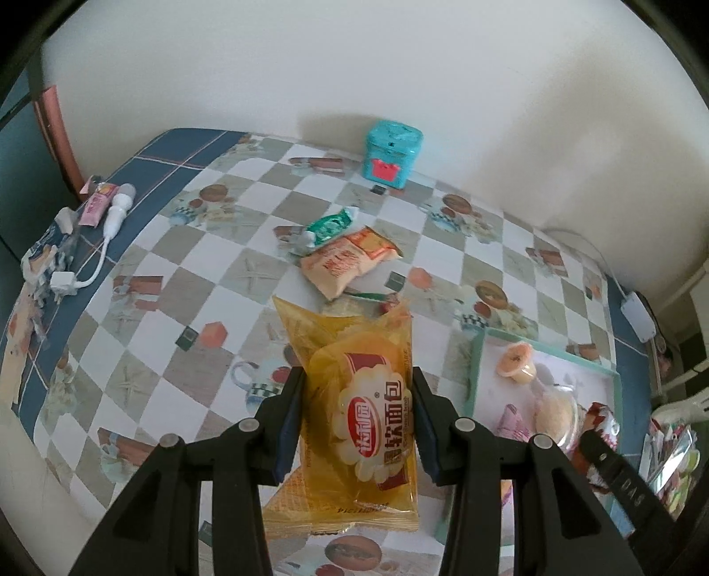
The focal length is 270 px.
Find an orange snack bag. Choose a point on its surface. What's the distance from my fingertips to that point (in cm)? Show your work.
Where the fingertips would meet: pixel (353, 375), depth: about 13.1 cm
Orange snack bag: pixel (350, 261), depth: about 27.6 cm
Ahead = object depth - fingertip depth = 27.6 - 13.1 = 14.5 cm
Right of the fingertips: about -0.3 cm
Down from the fingertips: about -7.9 cm
Straight-line distance = sqrt(ahead^2 + right^2 + down^2) = sqrt(14.5^2 + (-0.3)^2 + (-7.9)^2) = 16.5 cm
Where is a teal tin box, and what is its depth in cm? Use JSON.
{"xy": [392, 153], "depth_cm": 34.0}
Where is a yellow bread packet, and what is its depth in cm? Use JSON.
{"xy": [355, 398], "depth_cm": 8.2}
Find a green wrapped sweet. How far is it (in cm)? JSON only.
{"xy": [330, 226], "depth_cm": 27.6}
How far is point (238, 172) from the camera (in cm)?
38.3
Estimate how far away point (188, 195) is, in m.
0.35
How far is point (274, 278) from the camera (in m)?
0.29
